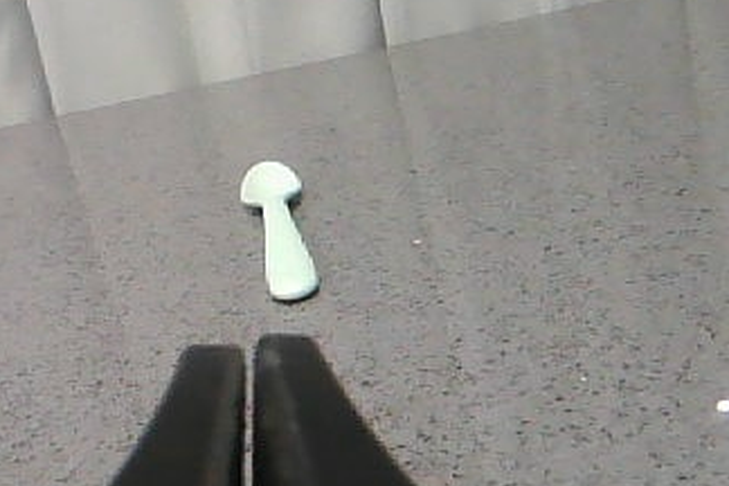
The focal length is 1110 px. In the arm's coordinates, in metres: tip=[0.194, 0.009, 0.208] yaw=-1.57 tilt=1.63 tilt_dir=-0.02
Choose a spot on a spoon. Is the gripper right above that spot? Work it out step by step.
Spoon: pixel (275, 230)
Where the gripper would land: below the picture
Error right in the picture ≈ -0.002 m
Error up in the picture ≈ 0.392 m
Picture right, in the arm's axes = (cos(yaw), sin(yaw)) = (cos(-1.57), sin(-1.57)) = (0.001, -1.000)
Picture up, in the arm's axes = (-sin(yaw), cos(yaw)) = (1.000, 0.001)
Move = error right × picture right + error up × picture up = -0.002 × (0.001, -1.000) + 0.392 × (1.000, 0.001) = (0.392, 0.002) m
Target = tip + move = (0.194, 0.009) + (0.392, 0.002) = (0.586, 0.011) m
Distance to move = √(0.392² + 0.002²) = 0.392 m
Lined up (within 0.02 m)? 0.392 ≥ 0.02, so no
